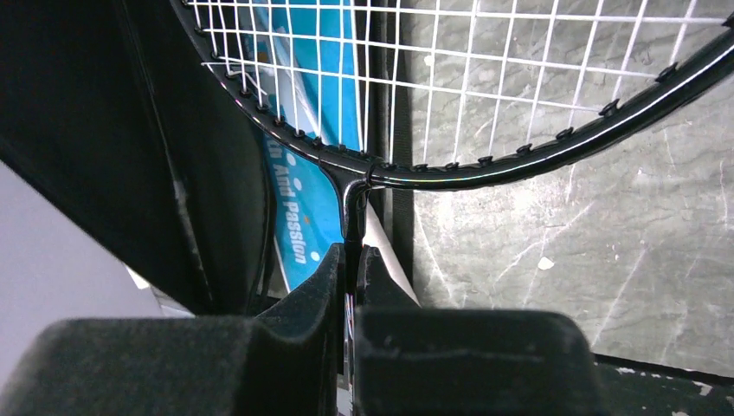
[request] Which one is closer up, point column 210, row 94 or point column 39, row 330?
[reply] Point column 210, row 94.
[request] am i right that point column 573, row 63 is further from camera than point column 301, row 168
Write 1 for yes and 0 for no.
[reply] 0
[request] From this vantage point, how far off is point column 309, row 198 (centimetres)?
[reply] Around 35.0 cm.
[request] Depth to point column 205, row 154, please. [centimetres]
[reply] Around 28.2 cm.
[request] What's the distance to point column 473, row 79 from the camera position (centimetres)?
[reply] Around 23.7 cm.
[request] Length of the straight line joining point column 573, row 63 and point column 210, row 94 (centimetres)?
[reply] Around 23.9 cm.
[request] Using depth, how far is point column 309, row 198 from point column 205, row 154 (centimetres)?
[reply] Around 10.1 cm.
